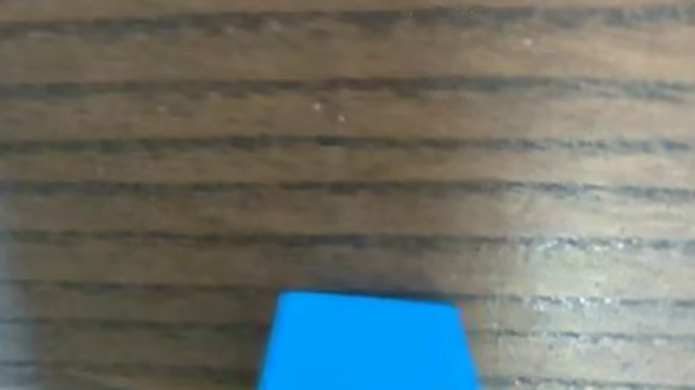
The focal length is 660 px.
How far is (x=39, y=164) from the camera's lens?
0.093 metres

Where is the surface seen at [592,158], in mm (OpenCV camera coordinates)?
(34, -5, 91)

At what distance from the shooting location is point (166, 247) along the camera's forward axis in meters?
0.096

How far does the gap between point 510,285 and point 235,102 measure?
0.156ft

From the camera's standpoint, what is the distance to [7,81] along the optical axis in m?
0.089

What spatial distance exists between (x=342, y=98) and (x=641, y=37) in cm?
4.0

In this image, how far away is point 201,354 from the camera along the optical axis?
0.330ft

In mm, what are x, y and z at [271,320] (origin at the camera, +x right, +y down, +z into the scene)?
(-10, 17, 90)

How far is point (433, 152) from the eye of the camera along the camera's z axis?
92 mm

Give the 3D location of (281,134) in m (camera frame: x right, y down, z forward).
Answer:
(-0.009, -0.008, 0.091)

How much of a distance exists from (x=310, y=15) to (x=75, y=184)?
0.040 metres

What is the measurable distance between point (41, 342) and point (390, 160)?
6.0 cm

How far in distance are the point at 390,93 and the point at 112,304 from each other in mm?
52

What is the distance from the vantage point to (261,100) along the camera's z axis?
0.090 metres

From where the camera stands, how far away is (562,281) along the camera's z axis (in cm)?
9.7

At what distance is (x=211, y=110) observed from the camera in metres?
0.090

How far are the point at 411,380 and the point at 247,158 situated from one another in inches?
1.47

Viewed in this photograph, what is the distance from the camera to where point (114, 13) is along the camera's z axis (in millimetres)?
86
